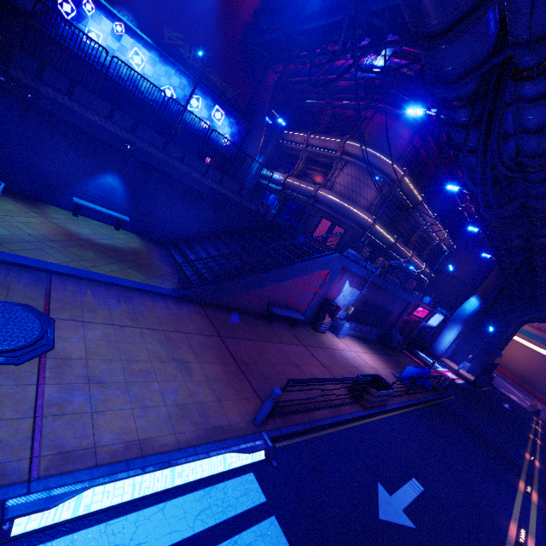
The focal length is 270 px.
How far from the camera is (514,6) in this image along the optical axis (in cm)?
605

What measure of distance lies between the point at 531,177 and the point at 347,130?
57.2ft

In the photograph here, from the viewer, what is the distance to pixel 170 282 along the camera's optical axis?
454 inches

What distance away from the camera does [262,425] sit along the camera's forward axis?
6.88m

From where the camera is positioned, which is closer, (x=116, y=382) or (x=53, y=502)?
(x=53, y=502)

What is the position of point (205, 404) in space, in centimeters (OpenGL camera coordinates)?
(-161, -314, -650)

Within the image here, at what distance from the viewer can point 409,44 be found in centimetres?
715

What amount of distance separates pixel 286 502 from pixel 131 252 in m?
11.0

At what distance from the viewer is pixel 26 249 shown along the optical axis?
27.2 feet

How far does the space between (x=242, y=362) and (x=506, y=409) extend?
31016 millimetres

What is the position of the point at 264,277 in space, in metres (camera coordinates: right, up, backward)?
(-0.42, -0.22, -12.81)

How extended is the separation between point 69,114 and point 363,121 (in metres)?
21.8

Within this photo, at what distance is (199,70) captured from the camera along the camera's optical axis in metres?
19.1

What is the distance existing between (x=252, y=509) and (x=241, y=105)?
24434 mm

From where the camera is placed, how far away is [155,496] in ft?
14.5

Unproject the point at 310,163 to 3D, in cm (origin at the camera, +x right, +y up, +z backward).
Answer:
(386, 1115, -2777)

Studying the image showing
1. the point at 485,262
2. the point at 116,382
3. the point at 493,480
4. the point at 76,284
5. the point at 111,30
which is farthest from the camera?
the point at 485,262

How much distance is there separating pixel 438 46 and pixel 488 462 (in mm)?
16582

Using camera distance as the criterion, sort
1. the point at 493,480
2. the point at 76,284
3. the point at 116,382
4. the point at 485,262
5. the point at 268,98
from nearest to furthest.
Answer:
the point at 116,382, the point at 76,284, the point at 493,480, the point at 268,98, the point at 485,262

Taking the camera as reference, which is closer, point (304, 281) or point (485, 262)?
point (304, 281)

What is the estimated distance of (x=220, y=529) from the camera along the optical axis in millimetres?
4488

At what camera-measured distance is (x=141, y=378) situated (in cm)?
621

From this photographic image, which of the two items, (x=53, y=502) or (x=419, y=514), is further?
(x=419, y=514)
